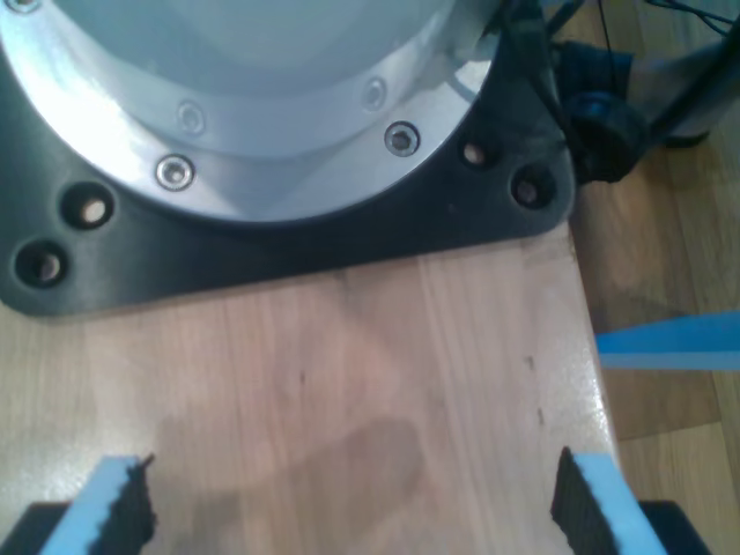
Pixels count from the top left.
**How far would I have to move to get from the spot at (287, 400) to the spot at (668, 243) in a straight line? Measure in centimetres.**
90.9 centimetres

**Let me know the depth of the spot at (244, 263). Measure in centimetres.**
16.1 centimetres

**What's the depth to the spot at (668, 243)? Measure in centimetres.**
97.3 centimetres

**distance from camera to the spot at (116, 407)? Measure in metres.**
0.171 metres

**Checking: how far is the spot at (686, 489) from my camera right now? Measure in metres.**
0.939 metres

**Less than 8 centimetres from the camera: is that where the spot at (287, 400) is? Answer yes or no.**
no

